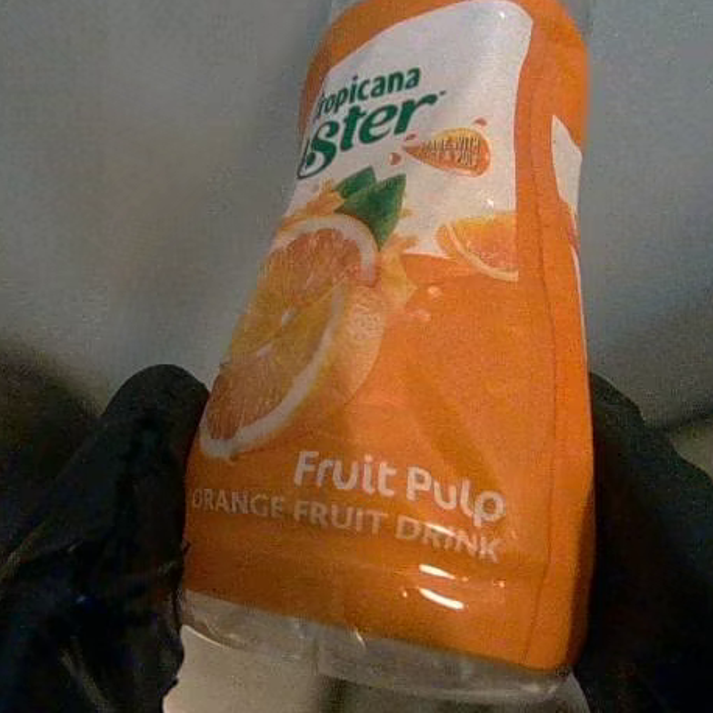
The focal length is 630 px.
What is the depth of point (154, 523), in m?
0.068
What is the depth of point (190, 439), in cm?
8.1
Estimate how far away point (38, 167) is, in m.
0.307
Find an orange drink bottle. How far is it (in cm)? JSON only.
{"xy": [408, 340], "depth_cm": 7.0}
